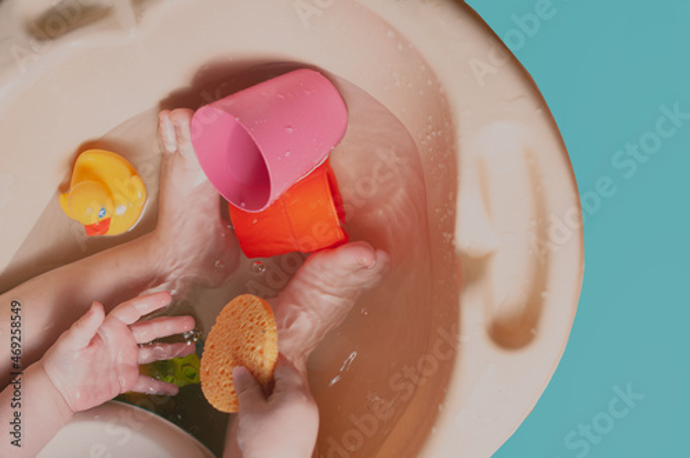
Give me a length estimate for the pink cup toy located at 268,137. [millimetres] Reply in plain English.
Measured end to end, the pink cup toy located at 268,137 is approximately 91 mm.
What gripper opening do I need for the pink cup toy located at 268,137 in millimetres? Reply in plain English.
The width across the pink cup toy located at 268,137 works out to 62 mm.
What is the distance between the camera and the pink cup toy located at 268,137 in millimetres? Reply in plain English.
From the viewpoint of this photo, the pink cup toy located at 268,137 is 440 mm away.
